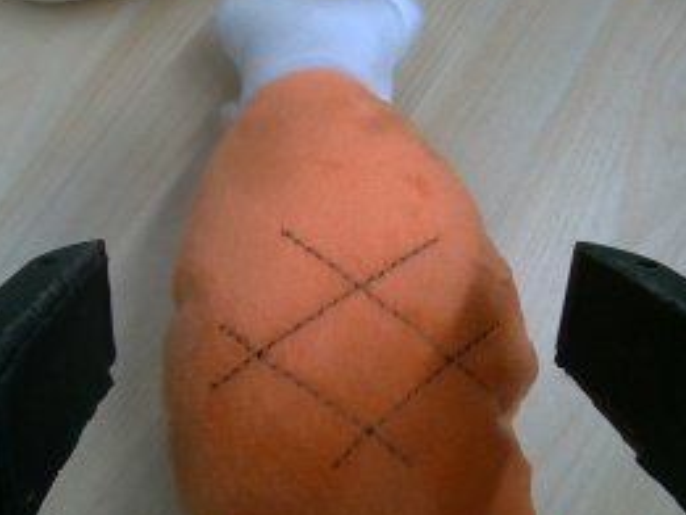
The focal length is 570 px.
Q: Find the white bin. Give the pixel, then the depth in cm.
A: No white bin in this image
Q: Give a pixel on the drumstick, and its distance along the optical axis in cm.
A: [348, 316], 10 cm
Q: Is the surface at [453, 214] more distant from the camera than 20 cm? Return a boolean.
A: False
